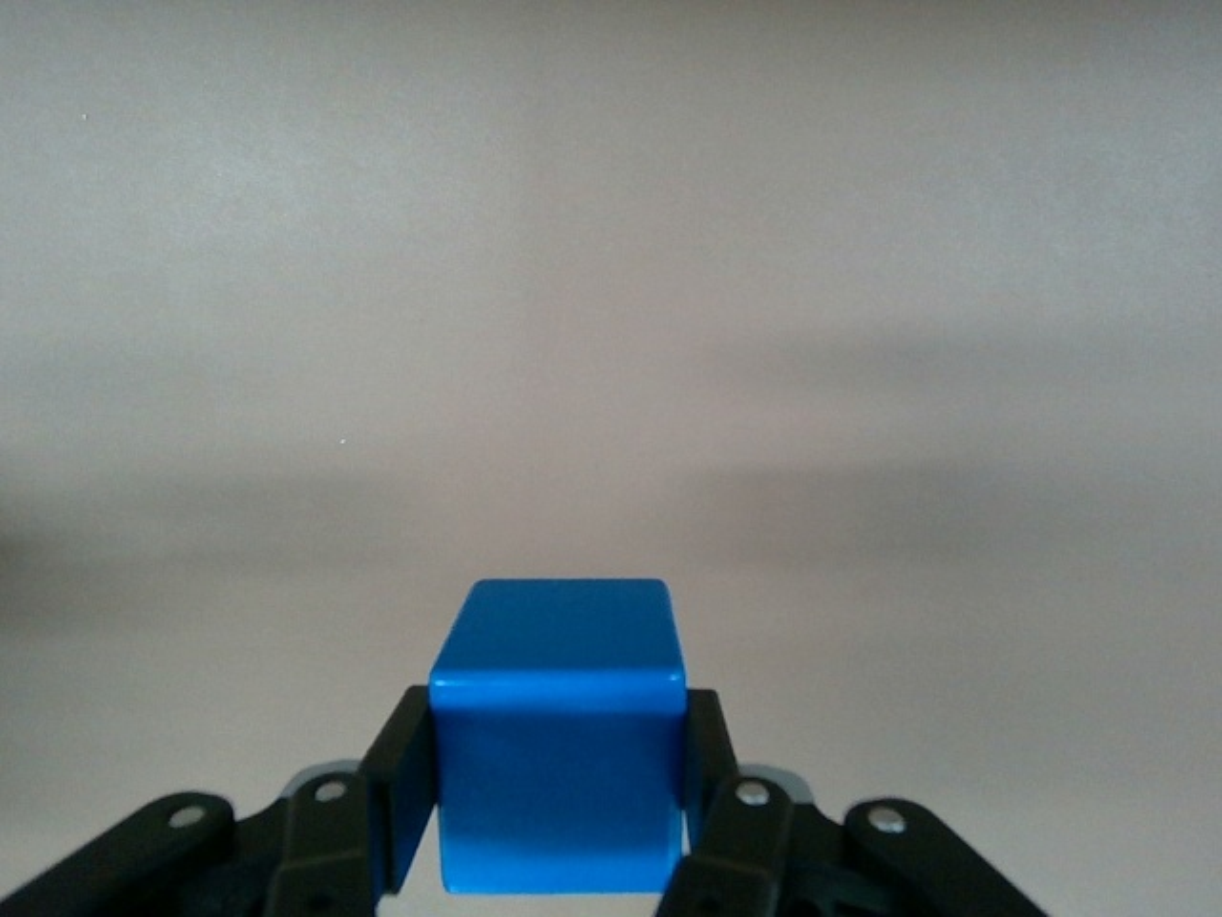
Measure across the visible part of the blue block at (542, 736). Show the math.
True size ≈ 4.7 cm
Edge pixels: (436, 736), (684, 736)
Apparent size = 684 - 436 = 248 px
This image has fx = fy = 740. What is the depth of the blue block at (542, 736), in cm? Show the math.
Distance = focal length · true size / apparent size = 740 · 4.7 / 248 = 14.0 cm
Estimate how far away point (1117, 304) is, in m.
0.417
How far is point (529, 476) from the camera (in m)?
0.442
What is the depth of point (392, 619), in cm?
46.7
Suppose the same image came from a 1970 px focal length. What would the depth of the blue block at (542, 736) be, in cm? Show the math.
Distance = focal length · true size / apparent size = 1970 · 4.7 / 248 = 37.3 cm
